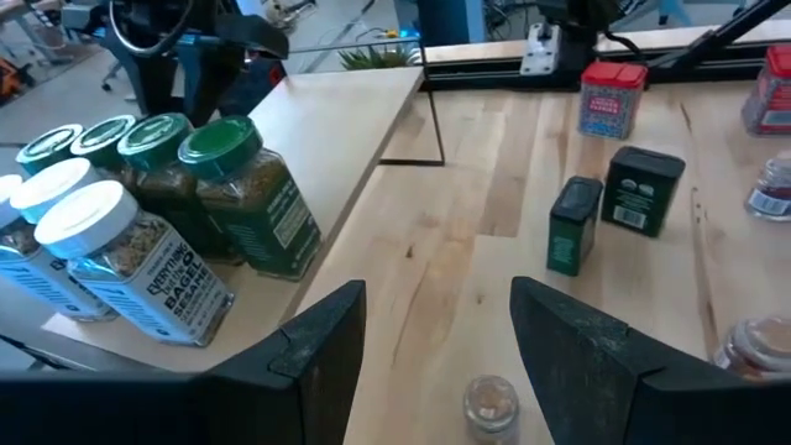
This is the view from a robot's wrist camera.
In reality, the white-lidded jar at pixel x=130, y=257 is 2 inches wide.
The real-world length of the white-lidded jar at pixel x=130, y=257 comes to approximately 4 inches.
